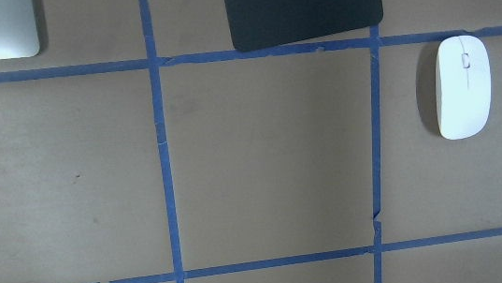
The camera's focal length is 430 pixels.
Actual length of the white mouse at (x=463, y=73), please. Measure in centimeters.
around 11.2 centimeters
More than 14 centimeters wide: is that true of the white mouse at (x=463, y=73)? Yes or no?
No
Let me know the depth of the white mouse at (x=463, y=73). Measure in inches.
Depth: 18.4 inches.
